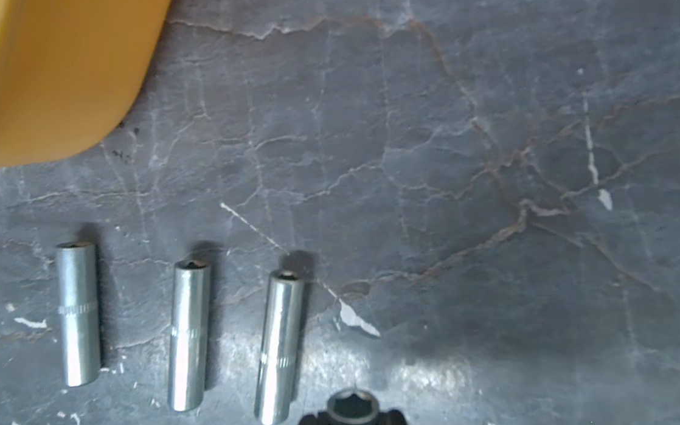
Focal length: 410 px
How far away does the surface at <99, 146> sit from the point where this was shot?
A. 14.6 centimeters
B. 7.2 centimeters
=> A.
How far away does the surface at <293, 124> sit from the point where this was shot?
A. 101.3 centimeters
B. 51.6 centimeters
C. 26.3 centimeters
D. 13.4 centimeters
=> D.
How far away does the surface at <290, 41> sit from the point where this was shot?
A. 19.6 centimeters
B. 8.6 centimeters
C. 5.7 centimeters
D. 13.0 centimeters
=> D.
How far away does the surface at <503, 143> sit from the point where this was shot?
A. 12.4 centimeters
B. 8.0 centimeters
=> A.
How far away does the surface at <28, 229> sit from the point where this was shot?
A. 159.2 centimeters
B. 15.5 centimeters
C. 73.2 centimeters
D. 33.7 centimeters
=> B.
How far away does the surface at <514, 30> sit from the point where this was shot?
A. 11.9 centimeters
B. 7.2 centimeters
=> A.
